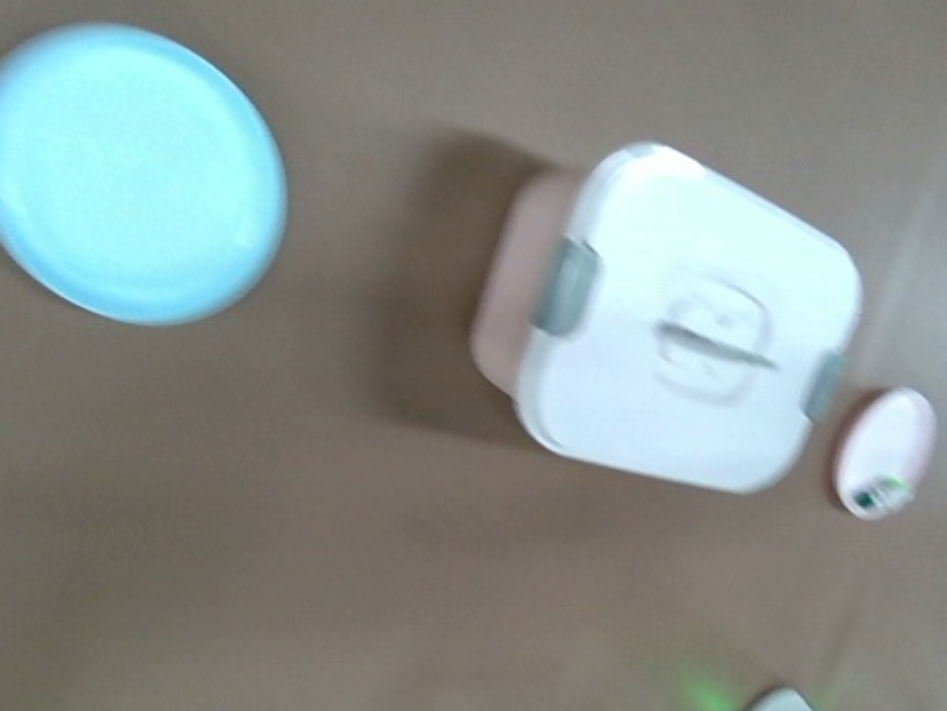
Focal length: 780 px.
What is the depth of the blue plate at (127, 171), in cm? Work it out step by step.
True span ≈ 18.4 cm
Edge pixels: (29, 272), (223, 77)
Span in pixels = √((223 − 29)² + (272 − 77)²) = 275 px
Depth = focal length × true span / span in pixels = 780 × 18.4 / 275 = 52.2 cm
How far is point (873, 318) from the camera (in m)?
0.978
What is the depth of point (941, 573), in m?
1.314
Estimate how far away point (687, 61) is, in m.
0.713
